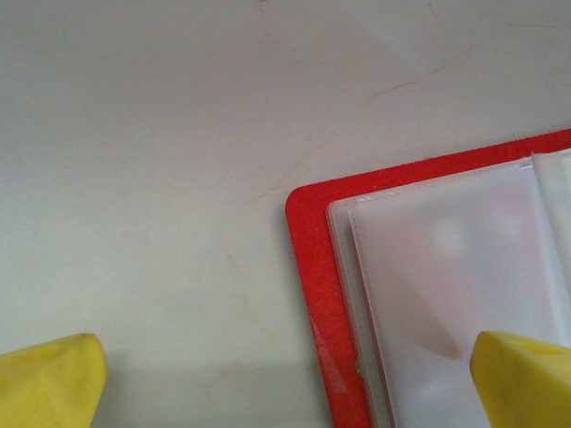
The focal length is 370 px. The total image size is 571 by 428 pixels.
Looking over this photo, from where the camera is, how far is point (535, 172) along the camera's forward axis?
0.376ft

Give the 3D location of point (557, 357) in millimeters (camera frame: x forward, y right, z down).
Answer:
(75, 55, 29)

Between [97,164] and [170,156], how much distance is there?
0.022 metres

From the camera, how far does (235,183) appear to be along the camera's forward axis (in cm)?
11.0

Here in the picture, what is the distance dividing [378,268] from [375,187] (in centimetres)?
2.5

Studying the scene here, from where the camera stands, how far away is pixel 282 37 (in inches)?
4.43

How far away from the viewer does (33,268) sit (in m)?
0.105

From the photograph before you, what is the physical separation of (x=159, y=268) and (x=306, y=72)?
7.4 cm

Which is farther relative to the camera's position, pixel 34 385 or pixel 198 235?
pixel 198 235

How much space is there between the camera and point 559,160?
115 mm

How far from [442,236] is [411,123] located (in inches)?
1.43

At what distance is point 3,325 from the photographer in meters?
0.105

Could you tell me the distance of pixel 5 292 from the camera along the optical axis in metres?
0.105

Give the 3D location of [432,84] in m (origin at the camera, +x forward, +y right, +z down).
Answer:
(0.115, 0.046, -0.041)

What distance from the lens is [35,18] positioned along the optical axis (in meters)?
0.108

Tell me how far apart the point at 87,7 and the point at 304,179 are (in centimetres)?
8.3

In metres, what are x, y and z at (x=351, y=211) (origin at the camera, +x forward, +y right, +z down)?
(0.111, 0.020, -0.001)

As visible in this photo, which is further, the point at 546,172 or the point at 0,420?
the point at 546,172

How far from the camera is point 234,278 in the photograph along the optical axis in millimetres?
109
